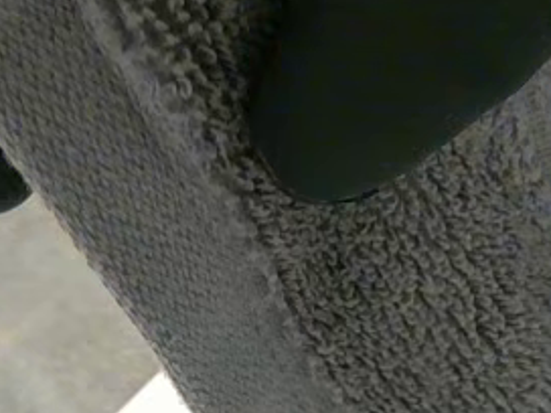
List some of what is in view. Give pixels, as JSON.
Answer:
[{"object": "terry cloth", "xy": [481, 361]}]

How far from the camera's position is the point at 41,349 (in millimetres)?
728

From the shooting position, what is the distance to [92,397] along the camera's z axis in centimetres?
74.6

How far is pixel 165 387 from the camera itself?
0.719 metres

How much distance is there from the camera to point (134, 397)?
0.745m

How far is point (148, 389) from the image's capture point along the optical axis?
739 mm

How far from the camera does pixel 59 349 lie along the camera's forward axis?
0.733 meters
